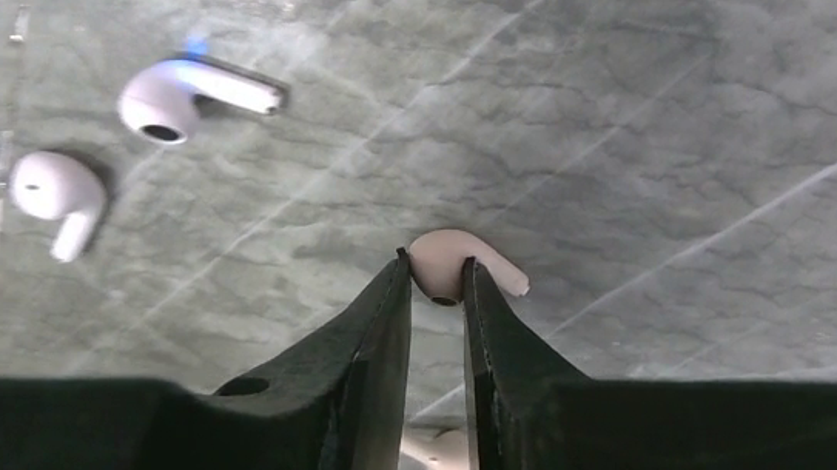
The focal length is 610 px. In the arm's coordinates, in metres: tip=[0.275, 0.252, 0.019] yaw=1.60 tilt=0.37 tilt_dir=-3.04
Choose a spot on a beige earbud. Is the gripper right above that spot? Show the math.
Beige earbud: pixel (444, 458)
Going straight down, the gripper lands at: (436, 274)
Offset right in the picture ≈ 0.001 m
Offset up in the picture ≈ -0.063 m
Picture right, in the arm's axes = (cos(yaw), sin(yaw)) = (cos(1.60), sin(1.60)) = (-0.029, 1.000)
Picture up, in the arm's axes = (-sin(yaw), cos(yaw)) = (-1.000, -0.029)
Move = offset right · picture right + offset up · picture up = 0.001 · (-0.029, 1.000) + (-0.063) · (-1.000, -0.029) = (0.063, 0.003) m
Goal = tip + move = (0.275, 0.252) + (0.063, 0.003) = (0.338, 0.255) m
Length of the move = √(0.063² + 0.003²) = 0.063 m
Lined up (within 0.02 m)? 0.063 ≥ 0.02, so no
